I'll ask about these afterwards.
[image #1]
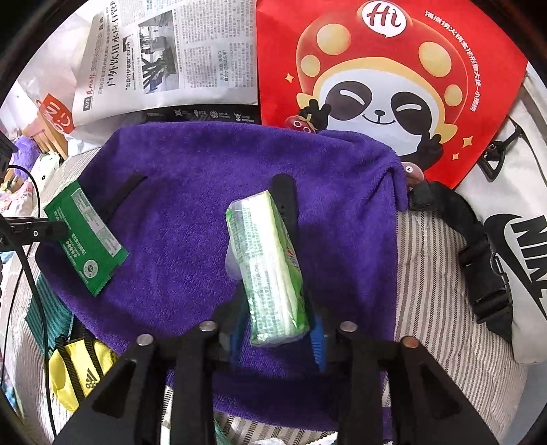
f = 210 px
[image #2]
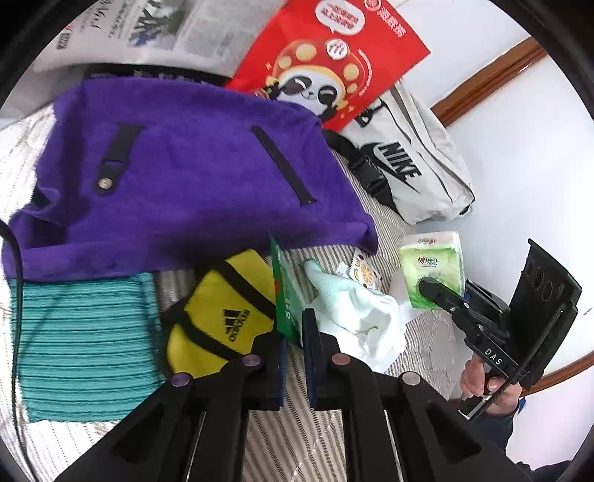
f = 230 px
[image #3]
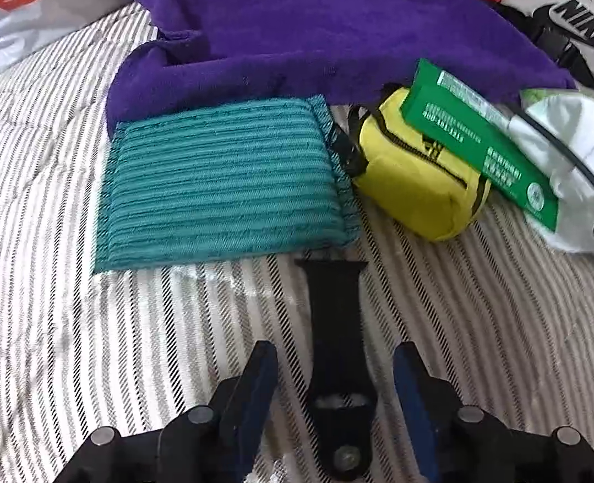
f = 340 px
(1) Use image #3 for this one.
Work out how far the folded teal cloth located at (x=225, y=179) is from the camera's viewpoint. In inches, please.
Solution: approximately 5.7 inches
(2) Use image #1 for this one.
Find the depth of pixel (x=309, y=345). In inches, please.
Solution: approximately 4.8 inches
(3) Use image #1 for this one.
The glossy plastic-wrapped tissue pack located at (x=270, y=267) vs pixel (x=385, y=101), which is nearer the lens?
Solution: the glossy plastic-wrapped tissue pack located at (x=270, y=267)
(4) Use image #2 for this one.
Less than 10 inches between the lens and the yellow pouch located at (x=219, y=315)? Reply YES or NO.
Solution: YES
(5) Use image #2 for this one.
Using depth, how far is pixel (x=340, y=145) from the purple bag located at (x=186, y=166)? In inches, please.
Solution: approximately 12.0 inches
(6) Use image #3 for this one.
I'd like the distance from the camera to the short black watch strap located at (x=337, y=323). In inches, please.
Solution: approximately 5.4 inches
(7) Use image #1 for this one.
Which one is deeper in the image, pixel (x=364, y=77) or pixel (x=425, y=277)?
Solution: pixel (x=425, y=277)
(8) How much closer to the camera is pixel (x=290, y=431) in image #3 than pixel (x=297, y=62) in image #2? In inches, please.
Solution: 4.4 inches
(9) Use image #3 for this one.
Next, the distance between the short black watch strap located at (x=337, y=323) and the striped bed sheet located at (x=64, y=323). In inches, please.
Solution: approximately 5.0 inches
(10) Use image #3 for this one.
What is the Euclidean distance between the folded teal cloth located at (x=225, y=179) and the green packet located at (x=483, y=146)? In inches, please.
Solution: approximately 5.6 inches
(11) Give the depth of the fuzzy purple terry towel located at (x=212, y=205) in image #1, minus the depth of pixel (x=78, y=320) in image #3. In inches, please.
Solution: 1.7 inches
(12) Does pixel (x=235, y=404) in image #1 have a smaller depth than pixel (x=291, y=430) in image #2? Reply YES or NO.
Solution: YES
